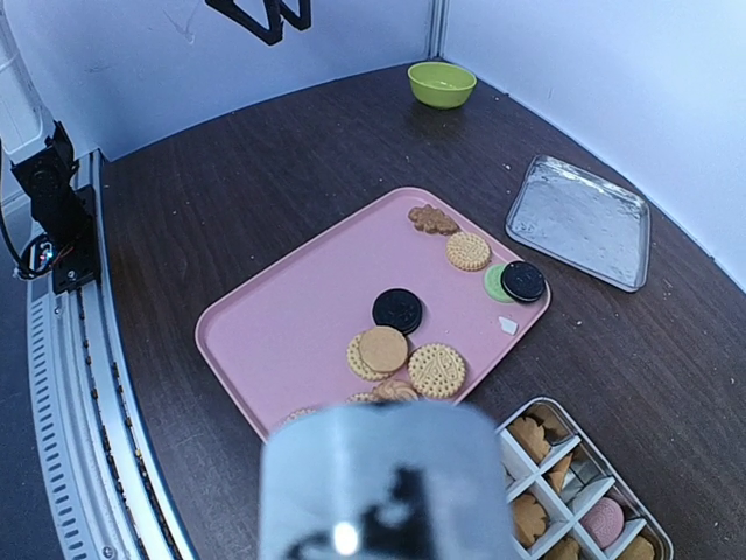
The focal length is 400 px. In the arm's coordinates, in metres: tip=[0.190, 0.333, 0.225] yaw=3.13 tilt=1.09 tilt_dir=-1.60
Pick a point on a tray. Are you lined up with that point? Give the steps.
Tray: pixel (275, 337)
Going straight down, the gripper lands at: (376, 527)
Gap right in the picture ~ -0.092 m
Gap up in the picture ~ 0.164 m
Picture right, in the arm's axes = (cos(yaw), sin(yaw)) = (cos(3.13), sin(3.13)) = (-1.000, 0.012)
Picture up, in the arm's axes = (-sin(yaw), cos(yaw)) = (-0.012, -1.000)
Move = gap right * picture right + gap up * picture up = -0.092 * (-1.000, 0.012) + 0.164 * (-0.012, -1.000) = (0.090, -0.165) m
Goal = tip + move = (0.190, 0.333) + (0.090, -0.165) = (0.280, 0.168) m
Length of the move = sqrt(0.090**2 + (-0.165)**2) = 0.188 m
Lined up (within 0.02 m)? 0.188 >= 0.02, so no
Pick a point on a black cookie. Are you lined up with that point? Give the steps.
Black cookie: pixel (398, 308)
Going straight down, the gripper lands at: (376, 527)
Gap right in the picture ~ 0.021 m
Gap up in the picture ~ 0.190 m
Picture right, in the arm's axes = (cos(yaw), sin(yaw)) = (cos(3.13), sin(3.13)) = (-1.000, 0.012)
Picture up, in the arm's axes = (-sin(yaw), cos(yaw)) = (-0.012, -1.000)
Move = gap right * picture right + gap up * picture up = 0.021 * (-1.000, 0.012) + 0.190 * (-0.012, -1.000) = (-0.023, -0.190) m
Goal = tip + move = (0.190, 0.333) + (-0.023, -0.190) = (0.167, 0.143) m
Length of the move = sqrt((-0.023)**2 + (-0.190)**2) = 0.191 m
Lined up (within 0.02 m)? 0.191 >= 0.02, so no
